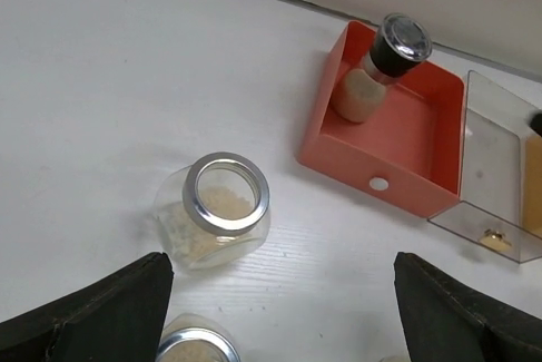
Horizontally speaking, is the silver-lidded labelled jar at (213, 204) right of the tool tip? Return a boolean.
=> false
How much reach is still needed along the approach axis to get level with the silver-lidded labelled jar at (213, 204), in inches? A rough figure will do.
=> 5 in from the fingertips.
